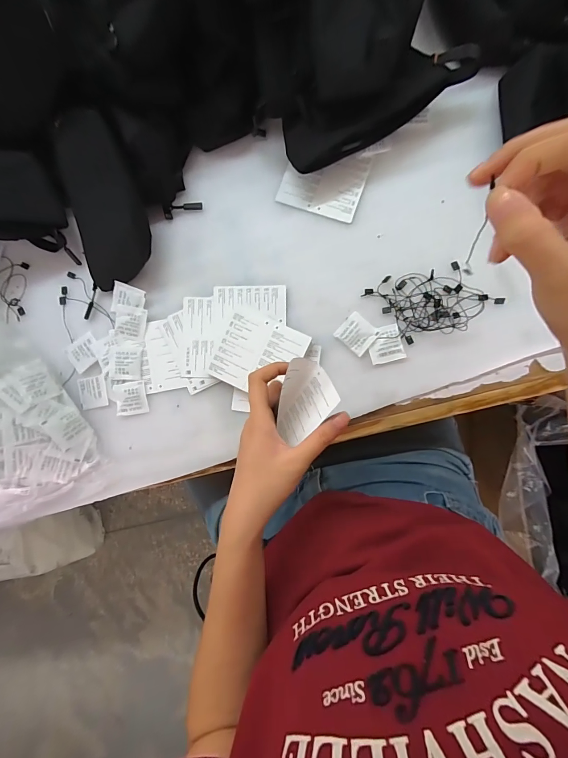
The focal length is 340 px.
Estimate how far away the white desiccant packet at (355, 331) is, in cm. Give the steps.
Edges: (343, 323), (370, 346)
Physical span ≈ 4.3 cm
Span in pixels = sqrt((370 - 343)^2 + (346 - 323)^2) = 35 px
Depth = focal length * physical span / span in pixels = 340 * 4.3 / 35 = 41.8 cm
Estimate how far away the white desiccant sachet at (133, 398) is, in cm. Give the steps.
Edges: (128, 382), (133, 416)
Physical span ≈ 4.3 cm
Span in pixels = sqrt((133 - 128)^2 + (416 - 382)^2) = 34 px
Depth = focal length * physical span / span in pixels = 340 * 4.3 / 34 = 43.0 cm
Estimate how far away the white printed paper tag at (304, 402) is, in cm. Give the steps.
Edges: (295, 358), (295, 446)
Physical span ≈ 8.1 cm
Span in pixels = 446 - 358 = 88 px
Depth = focal length * physical span / span in pixels = 340 * 8.1 / 88 = 31.3 cm
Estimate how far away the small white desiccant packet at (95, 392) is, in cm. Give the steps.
Edges: (90, 376), (95, 408)
Physical span ≈ 4.2 cm
Span in pixels = sqrt((95 - 90)^2 + (408 - 376)^2) = 32 px
Depth = focal length * physical span / span in pixels = 340 * 4.2 / 32 = 44.6 cm
